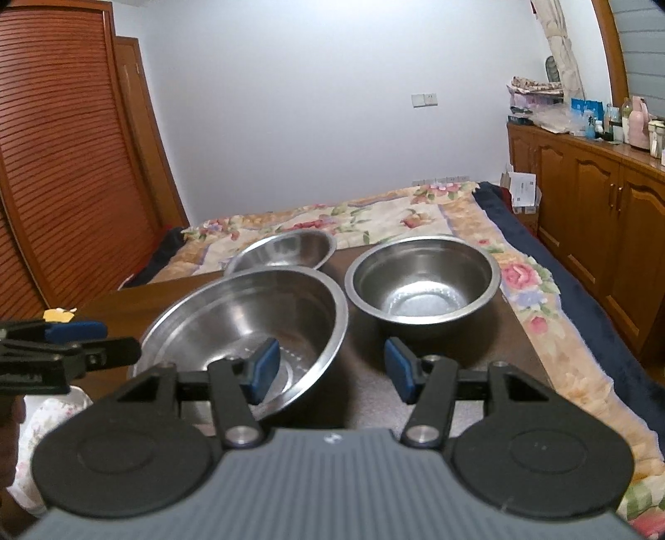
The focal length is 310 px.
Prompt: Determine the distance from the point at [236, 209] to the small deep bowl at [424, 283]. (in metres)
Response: 2.25 m

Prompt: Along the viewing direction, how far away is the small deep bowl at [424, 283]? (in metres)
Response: 0.30 m

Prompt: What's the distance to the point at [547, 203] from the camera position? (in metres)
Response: 1.47 m

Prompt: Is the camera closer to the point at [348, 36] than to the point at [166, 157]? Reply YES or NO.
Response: YES

